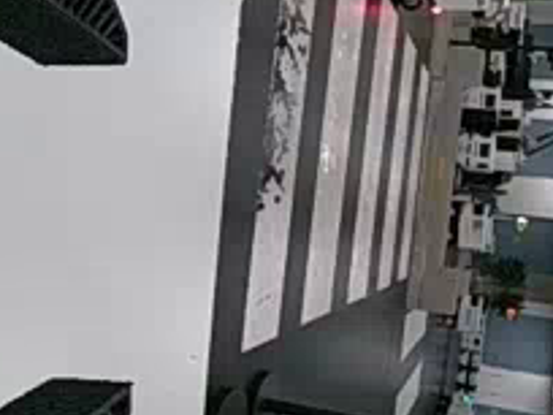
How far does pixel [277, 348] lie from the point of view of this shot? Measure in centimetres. 296 centimeters.
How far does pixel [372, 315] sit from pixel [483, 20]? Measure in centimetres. 404 centimeters.
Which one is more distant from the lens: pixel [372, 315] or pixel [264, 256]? Pixel [372, 315].
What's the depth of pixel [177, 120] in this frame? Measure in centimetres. 57 centimeters.
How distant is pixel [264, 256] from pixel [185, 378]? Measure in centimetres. 207 centimeters.
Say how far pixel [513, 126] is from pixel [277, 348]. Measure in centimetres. 744 centimeters.
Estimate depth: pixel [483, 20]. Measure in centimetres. 679 centimeters.
